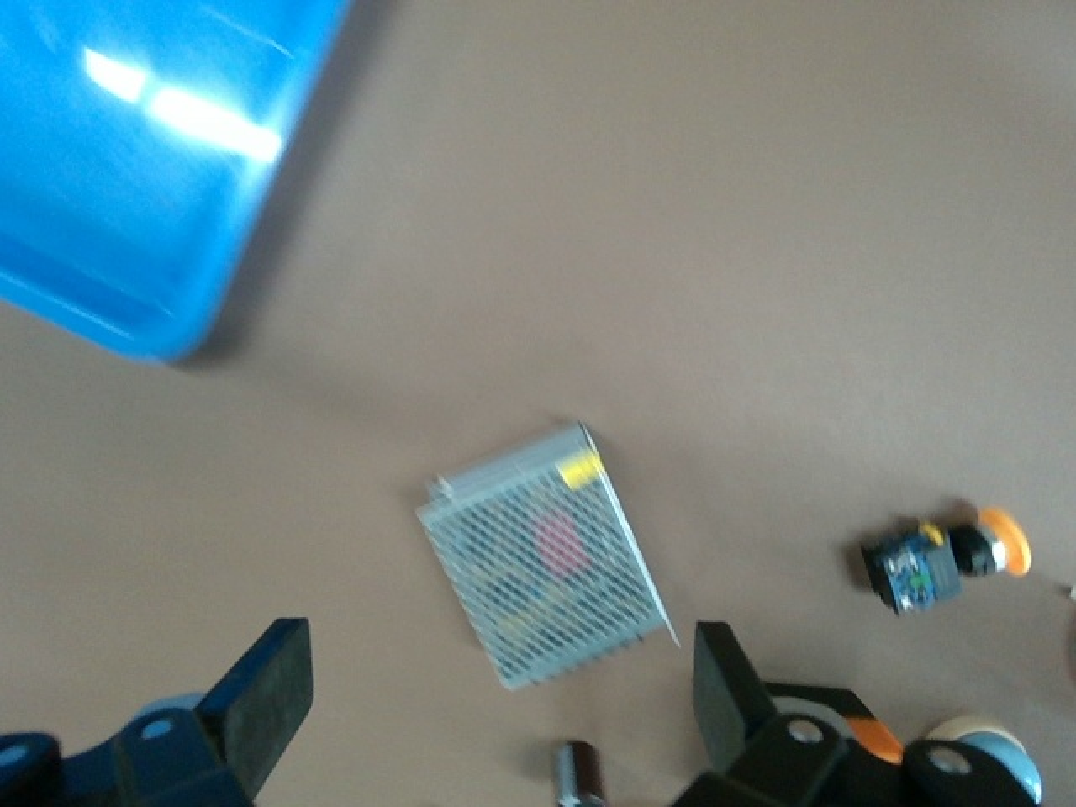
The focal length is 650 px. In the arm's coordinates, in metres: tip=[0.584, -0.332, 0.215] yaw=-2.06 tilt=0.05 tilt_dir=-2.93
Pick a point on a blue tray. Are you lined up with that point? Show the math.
Blue tray: pixel (152, 113)
Where the gripper would land: (513, 491)
Gap right in the image ≈ -0.186 m
Gap up in the image ≈ 0.200 m
Image right, in the arm's axes = (cos(yaw), sin(yaw)) = (cos(-2.06), sin(-2.06)) = (-0.470, -0.883)
Image up, in the arm's axes = (-sin(yaw), cos(yaw)) = (0.883, -0.470)
Move = gap right × image right + gap up × image up = -0.186 × (-0.470, -0.883) + 0.200 × (0.883, -0.470) = (0.264, 0.070) m
Target = tip + move = (0.584, -0.332) + (0.264, 0.070) = (0.848, -0.262) m
Distance to move = √(0.264² + 0.070²) = 0.273 m
Lined up (within 0.02 m)? 0.273 ≥ 0.02, so no
